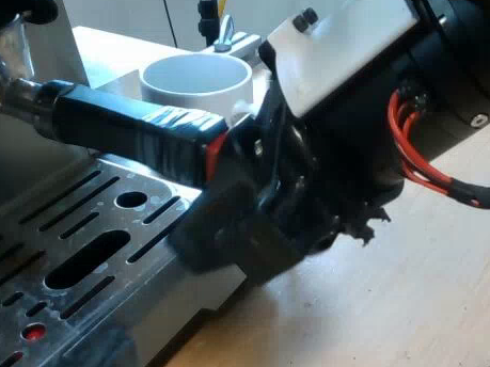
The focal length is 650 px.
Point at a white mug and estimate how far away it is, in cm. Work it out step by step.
Location: (198, 81)
Edge pixels: (145, 68), (252, 92)
Span in pixels = √((252 - 145)² + (92 - 68)²) = 110 px
Real span ≈ 8.5 cm
Distance = focal length × real span / span in pixels = 650 × 8.5 / 110 = 50.2 cm
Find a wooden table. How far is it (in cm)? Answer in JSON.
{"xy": [443, 300], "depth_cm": 41.6}
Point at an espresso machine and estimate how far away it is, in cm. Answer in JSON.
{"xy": [6, 168], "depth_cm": 38.9}
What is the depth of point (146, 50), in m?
0.77
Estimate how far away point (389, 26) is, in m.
0.21
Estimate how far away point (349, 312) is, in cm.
40.5
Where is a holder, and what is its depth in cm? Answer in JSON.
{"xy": [6, 72], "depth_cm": 28.8}
